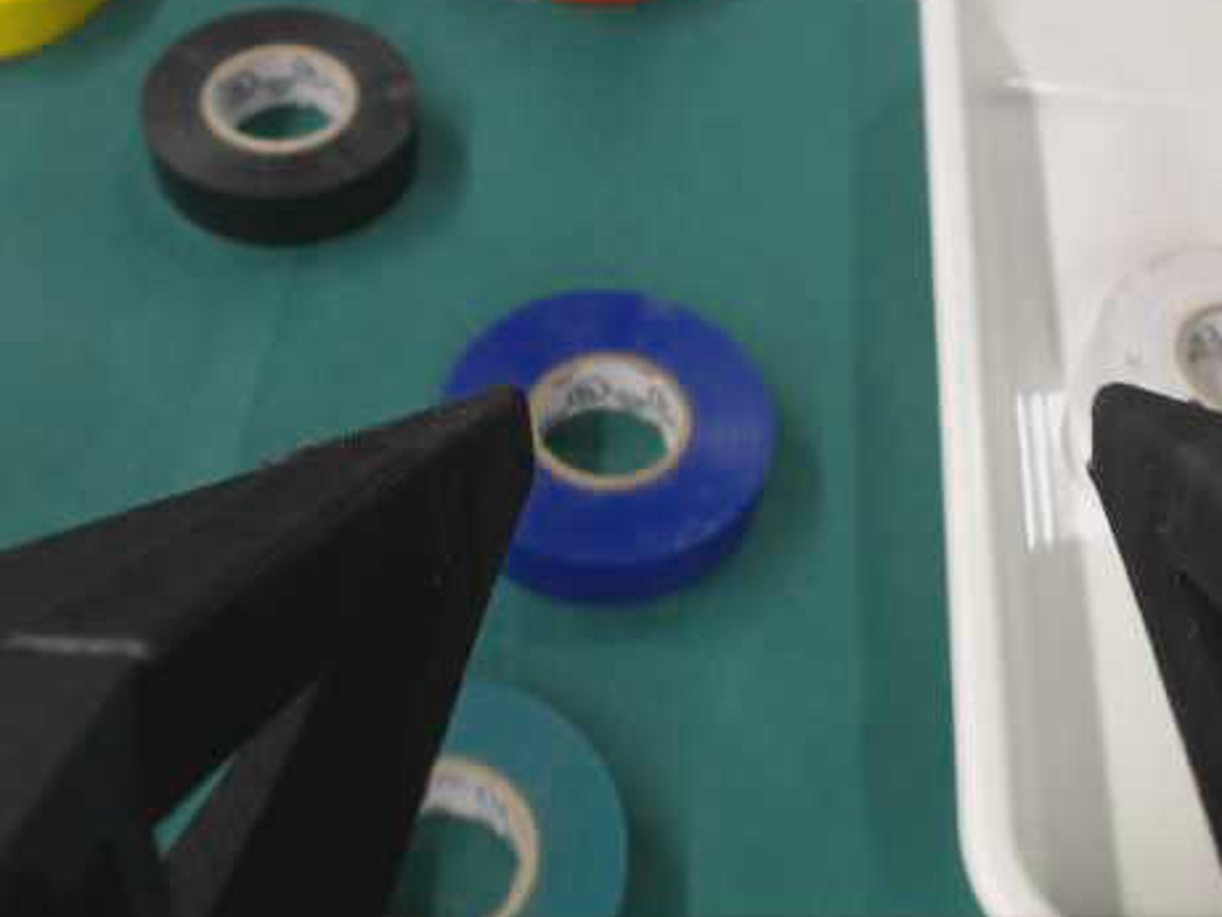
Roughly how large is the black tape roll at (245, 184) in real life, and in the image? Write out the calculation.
Physical size ≈ 6.1 cm
Opposite edges: (144, 125), (412, 125)
Apparent size = 412 - 144 = 268 px
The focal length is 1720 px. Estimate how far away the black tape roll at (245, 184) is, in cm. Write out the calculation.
Distance from the camera = focal length · physical size / apparent size = 1720 · 6.1 / 268 = 39.1 cm
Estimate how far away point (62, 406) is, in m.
0.373
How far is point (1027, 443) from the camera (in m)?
0.407
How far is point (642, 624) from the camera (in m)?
0.363
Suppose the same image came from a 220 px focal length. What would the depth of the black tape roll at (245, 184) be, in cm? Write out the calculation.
Distance from the camera = focal length · physical size / apparent size = 220 · 6.1 / 268 = 5.0 cm
